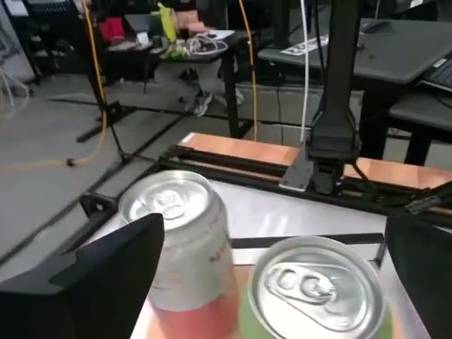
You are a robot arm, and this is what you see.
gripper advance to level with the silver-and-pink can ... 5 cm.
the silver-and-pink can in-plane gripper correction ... Left: 4 cm / down: 8 cm.
